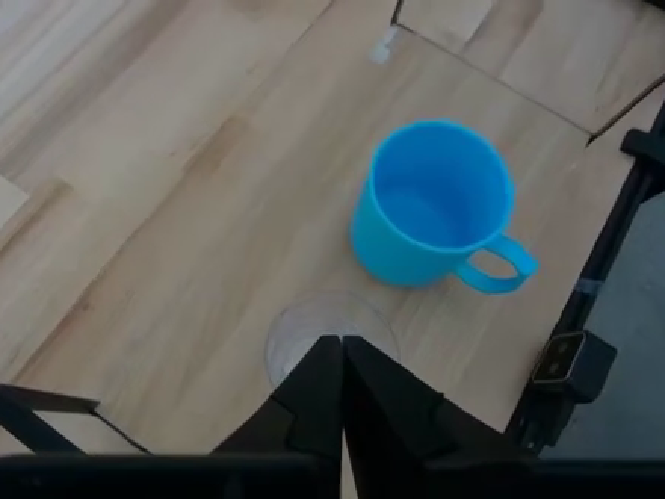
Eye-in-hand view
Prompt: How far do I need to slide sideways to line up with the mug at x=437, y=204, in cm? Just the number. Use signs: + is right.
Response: 9.2

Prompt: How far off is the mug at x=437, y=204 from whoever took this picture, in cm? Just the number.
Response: 35.8

